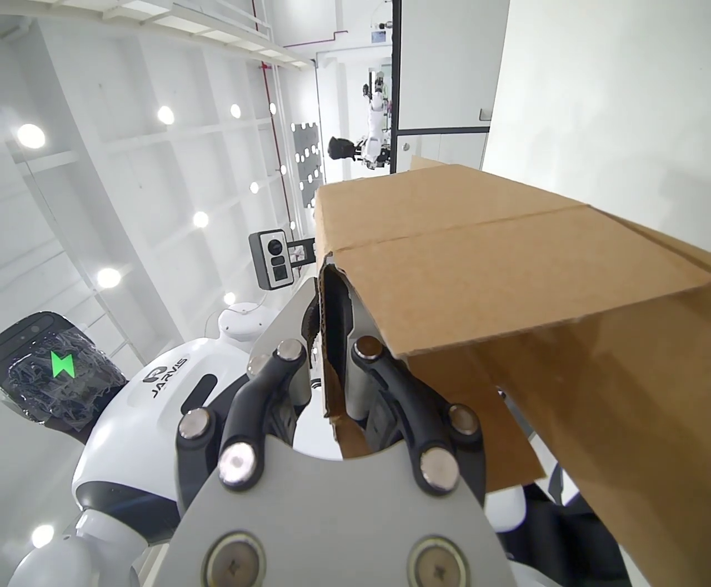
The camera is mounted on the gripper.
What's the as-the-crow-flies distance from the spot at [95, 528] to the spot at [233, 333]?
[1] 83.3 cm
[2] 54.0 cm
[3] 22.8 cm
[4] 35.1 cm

[4]

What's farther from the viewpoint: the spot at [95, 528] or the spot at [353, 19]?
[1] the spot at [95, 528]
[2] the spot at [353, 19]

[2]

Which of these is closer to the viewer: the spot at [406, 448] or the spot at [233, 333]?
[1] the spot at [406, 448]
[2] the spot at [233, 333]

[1]

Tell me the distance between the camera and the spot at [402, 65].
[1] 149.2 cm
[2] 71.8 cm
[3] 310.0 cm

[2]

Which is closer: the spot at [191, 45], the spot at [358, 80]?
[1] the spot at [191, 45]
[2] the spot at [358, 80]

[1]

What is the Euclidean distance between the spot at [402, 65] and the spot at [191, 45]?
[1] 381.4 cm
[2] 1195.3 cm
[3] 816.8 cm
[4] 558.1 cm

[4]

